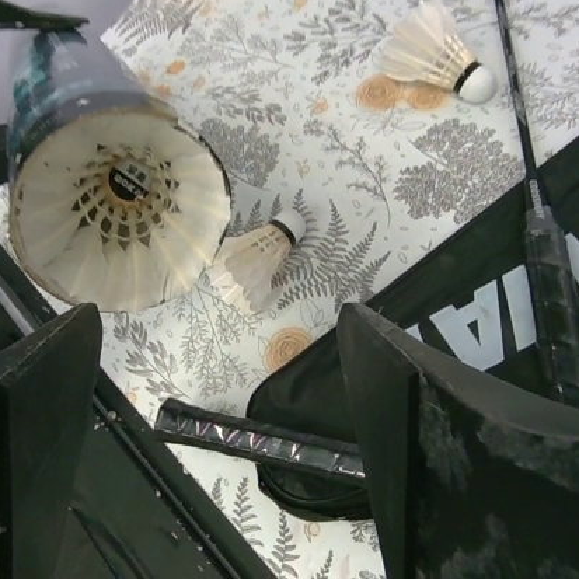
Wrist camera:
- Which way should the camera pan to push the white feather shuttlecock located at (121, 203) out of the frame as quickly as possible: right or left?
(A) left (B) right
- (B) right
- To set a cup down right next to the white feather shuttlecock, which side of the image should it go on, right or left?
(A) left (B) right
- (A) left
